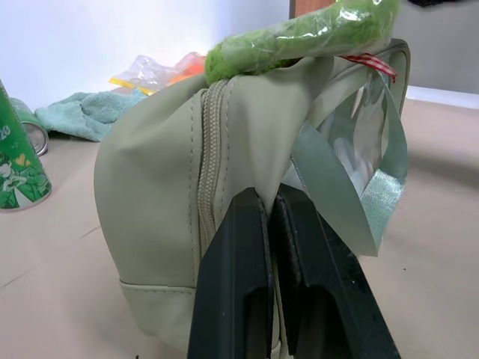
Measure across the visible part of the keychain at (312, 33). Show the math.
Real size ≈ 6.8 cm
Endpoints: (207, 56), (397, 15)
Size in pixels = √((397 − 207)² + (56 − 15)²) = 194 px
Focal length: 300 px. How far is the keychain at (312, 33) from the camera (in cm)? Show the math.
Distance = focal length × real size ÷ size in pixels = 300 × 6.8 ÷ 194 = 10.5 cm
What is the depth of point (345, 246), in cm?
6.7
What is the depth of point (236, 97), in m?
0.102
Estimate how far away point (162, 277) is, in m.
0.126
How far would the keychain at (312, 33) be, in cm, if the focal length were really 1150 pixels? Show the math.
Distance = focal length × real size ÷ size in pixels = 1150 × 6.8 ÷ 194 = 40.3 cm
